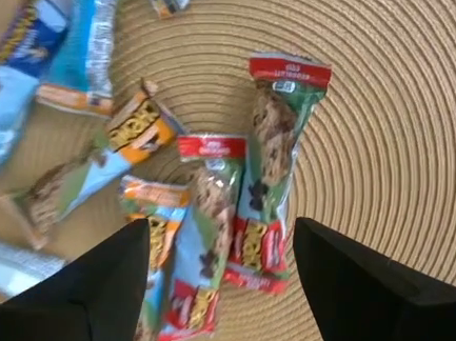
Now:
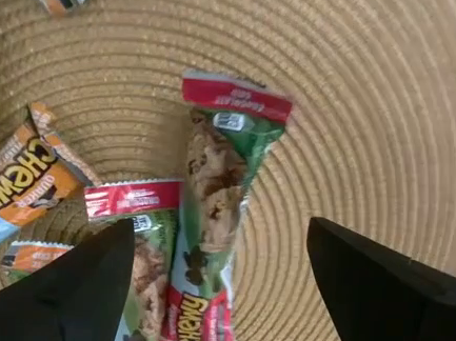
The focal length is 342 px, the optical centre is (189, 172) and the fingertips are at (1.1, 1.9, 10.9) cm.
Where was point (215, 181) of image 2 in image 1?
[273, 129]
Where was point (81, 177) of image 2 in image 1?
[176, 128]
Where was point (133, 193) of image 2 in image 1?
[212, 143]
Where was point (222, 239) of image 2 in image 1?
[278, 174]
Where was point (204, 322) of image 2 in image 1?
[263, 246]
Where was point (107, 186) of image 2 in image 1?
[194, 137]
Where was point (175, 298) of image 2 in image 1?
[241, 225]
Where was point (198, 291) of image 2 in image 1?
[259, 216]
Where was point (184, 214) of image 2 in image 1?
[249, 157]
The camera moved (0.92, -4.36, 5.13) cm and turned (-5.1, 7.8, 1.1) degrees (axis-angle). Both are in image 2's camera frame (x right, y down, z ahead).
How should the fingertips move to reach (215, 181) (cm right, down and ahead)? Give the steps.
In image 1: (273, 129)
Lens distortion: small
With the camera's turn undone = (273, 129) rotated by (5.1, -7.8, -1.1) degrees = (225, 98)
Parallax in y = 98 − 181 = -83 px
Pixels from centre = 98 − 172 = -74 px
Depth = (focal length × move down − pixels from centre × move ahead) / parallax = (342 × (-4.36) − (-74) × 5.13) / (-83) = (-1491.12 − (-379.62)) / (-83) = -1111.5 / (-83) = 13.4 cm
Right of the camera = (x − centre x) × depth / focal length = (215 − 189) × 13.4 / 342 = 1.0 cm
Down from the camera = (y − centre y) × depth / focal length = (181 − 172) × 13.4 / 342 = 0.4 cm
Offset = (right, down, depth) − fingertips = (1.0, 0.4, 13.4) − (1.1, 1.9, 10.9) = (-0.1, -1.5, 2.5) cm
If I closed now, would that point be between the fingertips? no
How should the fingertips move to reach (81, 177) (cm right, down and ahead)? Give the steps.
In image 1: (176, 128)
Lens distortion: small
With the camera's turn undone = (176, 128) rotated by (5.1, -7.8, -1.1) degrees = (127, 96)
Parallax in y = 96 − 177 = -81 px
Pixels from centre = 96 − 172 = -76 px
Depth = (focal length × move down − pixels from centre × move ahead) / parallax = (342 × (-4.36) − (-76) × 5.13) / (-81) = (-1491.12 − (-389.88)) / (-81) = -1101.24 / (-81) = 13.6 cm
Right of the camera = (x − centre x) × depth / focal length = (81 − 189) × 13.6 / 342 = -4.3 cm
Down from the camera = (y − centre y) × depth / focal length = (177 − 172) × 13.6 / 342 = 0.2 cm
Offset = (right, down, depth) − fingertips = (-4.3, 0.2, 13.6) − (1.1, 1.9, 10.9) = (-5.4, -1.7, 2.7) cm
If I closed now, would that point be between the fingertips? no
